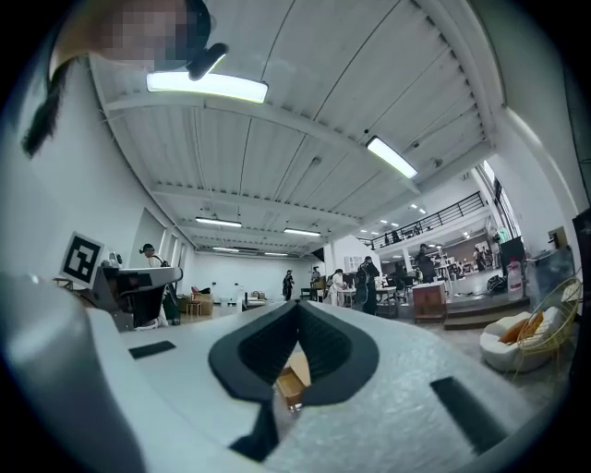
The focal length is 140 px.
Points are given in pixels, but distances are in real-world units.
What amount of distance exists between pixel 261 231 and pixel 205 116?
12.231 feet

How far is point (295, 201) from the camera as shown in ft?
10.35

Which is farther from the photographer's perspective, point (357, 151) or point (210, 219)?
point (210, 219)

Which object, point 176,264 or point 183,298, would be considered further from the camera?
point 176,264

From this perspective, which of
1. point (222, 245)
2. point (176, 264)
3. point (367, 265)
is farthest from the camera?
point (222, 245)

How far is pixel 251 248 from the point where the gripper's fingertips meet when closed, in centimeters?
601.3

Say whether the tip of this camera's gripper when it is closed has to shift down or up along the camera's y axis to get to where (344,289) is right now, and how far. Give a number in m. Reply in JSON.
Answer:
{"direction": "down", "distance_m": 1.910}

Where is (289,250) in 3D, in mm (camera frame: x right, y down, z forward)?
(-369, 871, 6065)

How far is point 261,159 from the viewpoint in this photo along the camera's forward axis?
6.482 ft

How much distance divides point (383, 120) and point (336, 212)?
250.0 centimetres

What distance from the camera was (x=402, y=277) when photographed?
3.24 metres

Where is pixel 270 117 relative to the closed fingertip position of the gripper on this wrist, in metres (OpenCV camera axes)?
(-0.289, -1.265, 1.110)

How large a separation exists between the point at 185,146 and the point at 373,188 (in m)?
3.54

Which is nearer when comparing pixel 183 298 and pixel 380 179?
pixel 380 179

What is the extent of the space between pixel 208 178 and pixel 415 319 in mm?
5139

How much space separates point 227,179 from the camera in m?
2.32

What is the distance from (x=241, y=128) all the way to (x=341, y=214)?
10.357ft

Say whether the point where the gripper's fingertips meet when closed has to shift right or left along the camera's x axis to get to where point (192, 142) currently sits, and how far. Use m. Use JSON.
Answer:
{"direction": "left", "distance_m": 1.511}

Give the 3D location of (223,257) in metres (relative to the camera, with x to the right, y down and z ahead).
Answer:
(-3.294, 1.150, 5.591)

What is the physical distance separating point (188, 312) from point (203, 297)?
0.69 metres

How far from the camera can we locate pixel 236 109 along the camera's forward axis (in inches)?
42.88

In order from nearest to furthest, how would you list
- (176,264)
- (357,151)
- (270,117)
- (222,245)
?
(270,117), (357,151), (176,264), (222,245)

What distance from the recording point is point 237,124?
4.593 ft

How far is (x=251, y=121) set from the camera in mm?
1392

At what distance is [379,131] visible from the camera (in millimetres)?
1491

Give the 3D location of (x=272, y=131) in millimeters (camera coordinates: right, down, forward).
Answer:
(-325, -1297, 1557)

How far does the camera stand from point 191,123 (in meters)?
1.23
